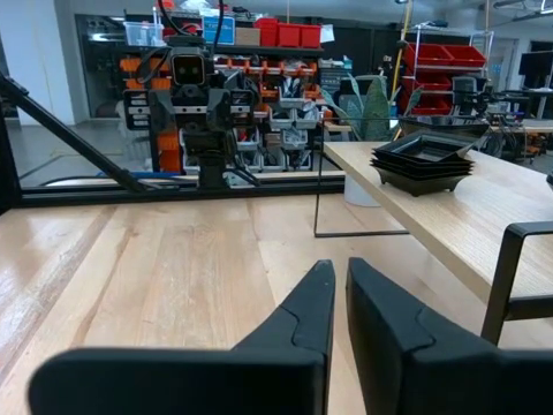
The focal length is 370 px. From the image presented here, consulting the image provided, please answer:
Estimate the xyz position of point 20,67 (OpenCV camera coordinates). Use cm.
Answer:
(-308.1, -168.6, 464.9)

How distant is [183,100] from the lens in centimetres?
55.4

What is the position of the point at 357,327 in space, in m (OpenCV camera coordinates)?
(0.020, 0.029, 0.088)

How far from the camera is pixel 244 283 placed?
45.7 cm

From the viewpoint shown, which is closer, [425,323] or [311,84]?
[425,323]

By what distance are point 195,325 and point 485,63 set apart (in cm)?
543.0

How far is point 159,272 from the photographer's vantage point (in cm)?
48.3

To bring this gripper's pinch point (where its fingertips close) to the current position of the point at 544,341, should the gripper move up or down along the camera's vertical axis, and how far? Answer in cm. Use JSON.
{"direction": "down", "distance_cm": 11.2}

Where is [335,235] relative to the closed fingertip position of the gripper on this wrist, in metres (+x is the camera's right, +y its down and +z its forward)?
(0.078, 0.026, 0.481)

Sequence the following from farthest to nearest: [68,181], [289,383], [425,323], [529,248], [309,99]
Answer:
[309,99]
[68,181]
[529,248]
[425,323]
[289,383]

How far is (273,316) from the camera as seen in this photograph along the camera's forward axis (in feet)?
0.230

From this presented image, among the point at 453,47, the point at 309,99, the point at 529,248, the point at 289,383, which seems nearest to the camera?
the point at 289,383

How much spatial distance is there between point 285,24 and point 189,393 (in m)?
2.455

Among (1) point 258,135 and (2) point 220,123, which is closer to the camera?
(2) point 220,123

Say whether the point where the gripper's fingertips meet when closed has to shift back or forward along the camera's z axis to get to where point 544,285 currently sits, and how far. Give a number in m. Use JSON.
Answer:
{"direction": "forward", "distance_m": 0.060}

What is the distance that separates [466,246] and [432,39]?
544.5 centimetres

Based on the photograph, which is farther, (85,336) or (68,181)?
(68,181)

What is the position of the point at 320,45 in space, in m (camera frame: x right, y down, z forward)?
(0.273, -0.990, 2.262)

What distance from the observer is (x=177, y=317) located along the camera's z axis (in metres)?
0.392

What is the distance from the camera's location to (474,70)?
466.4cm

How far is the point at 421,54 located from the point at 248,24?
325.5 cm

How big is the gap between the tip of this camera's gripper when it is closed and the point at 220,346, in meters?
0.275

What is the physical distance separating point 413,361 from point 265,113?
2392mm

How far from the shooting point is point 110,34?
473.4 cm

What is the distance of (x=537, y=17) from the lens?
4.428 metres

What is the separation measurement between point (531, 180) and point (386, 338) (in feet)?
1.188

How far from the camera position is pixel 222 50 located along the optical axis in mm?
2239
